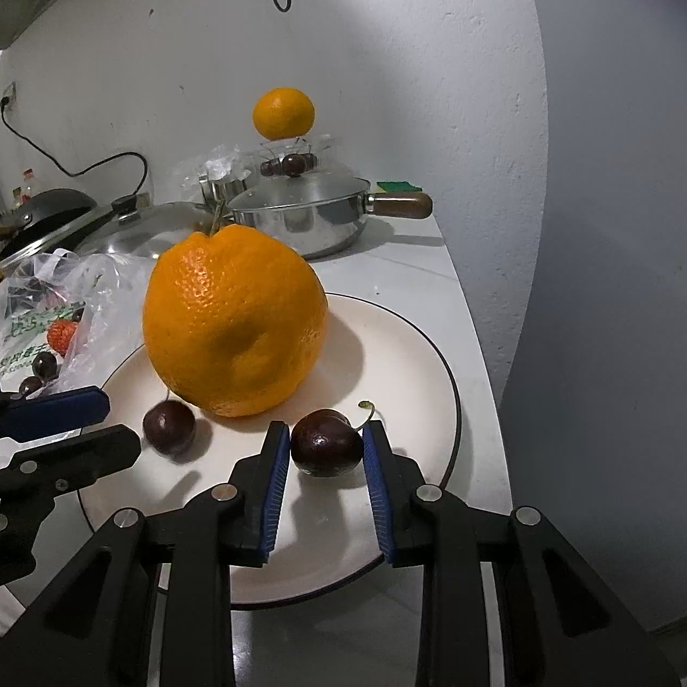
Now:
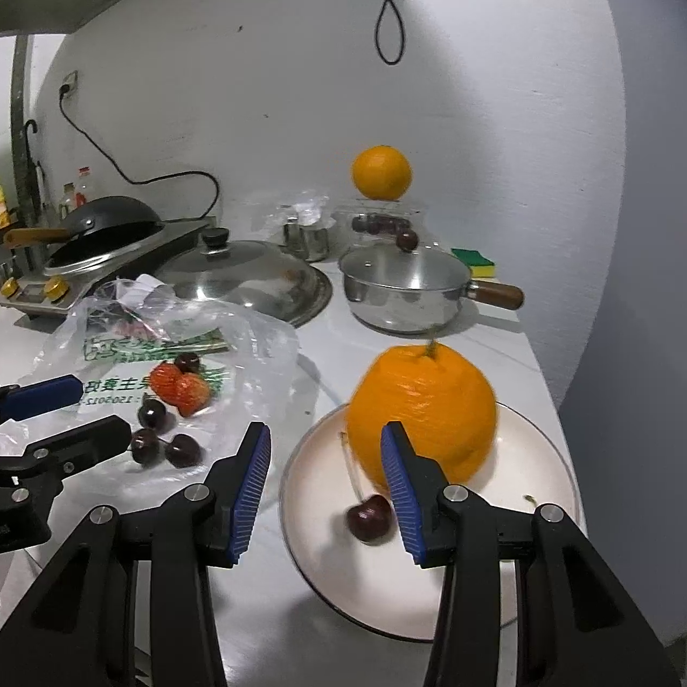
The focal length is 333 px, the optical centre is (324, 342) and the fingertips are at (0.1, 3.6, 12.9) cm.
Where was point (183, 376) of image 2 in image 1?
[68, 325]
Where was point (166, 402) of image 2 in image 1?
[57, 352]
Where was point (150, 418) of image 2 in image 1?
[40, 368]
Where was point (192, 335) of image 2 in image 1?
[88, 291]
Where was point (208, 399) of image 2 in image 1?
[79, 338]
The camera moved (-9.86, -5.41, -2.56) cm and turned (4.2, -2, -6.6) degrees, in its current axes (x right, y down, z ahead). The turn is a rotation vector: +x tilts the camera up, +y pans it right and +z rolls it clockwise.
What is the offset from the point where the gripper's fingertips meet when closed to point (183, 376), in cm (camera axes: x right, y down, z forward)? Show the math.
In image 1: (68, 325)
Lens distortion: too large to triangulate
Estimated depth ≈ 27.2 cm
Right of the camera ≈ -12.4 cm
Down from the camera ≈ 3.0 cm
From the fingertips = (right, down, depth) − fingertips = (-12.4, 3.0, 27.2) − (0.1, 3.6, 12.9) = (-12.5, -0.6, 14.3) cm
Is that point where the fingertips would close? no
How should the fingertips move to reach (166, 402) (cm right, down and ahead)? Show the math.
In image 1: (57, 352)
Lens distortion: too large to triangulate
Estimated depth ≈ 28.1 cm
Right of the camera ≈ -14.7 cm
Down from the camera ≈ 5.5 cm
From the fingertips = (right, down, depth) − fingertips = (-14.7, 5.5, 28.1) − (0.1, 3.6, 12.9) = (-14.8, 1.9, 15.2) cm
Is that point where the fingertips would close? no
